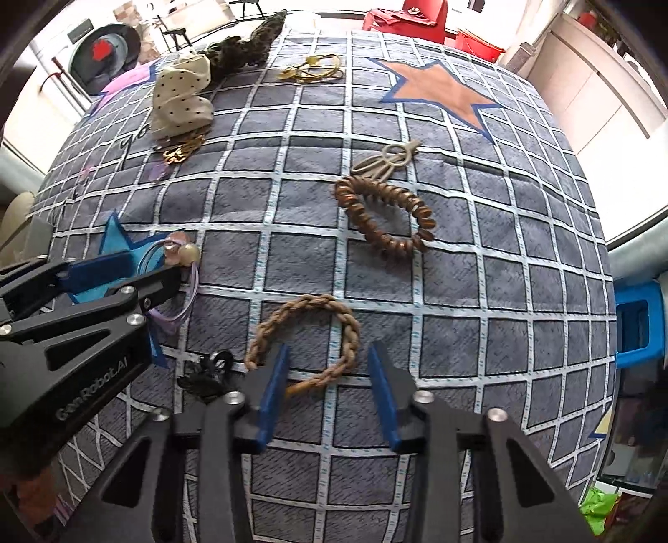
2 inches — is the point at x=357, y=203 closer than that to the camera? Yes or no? no
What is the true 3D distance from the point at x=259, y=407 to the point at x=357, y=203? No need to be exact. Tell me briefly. Looks like 4 inches.
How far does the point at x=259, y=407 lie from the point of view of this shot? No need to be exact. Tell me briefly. About 3 inches.
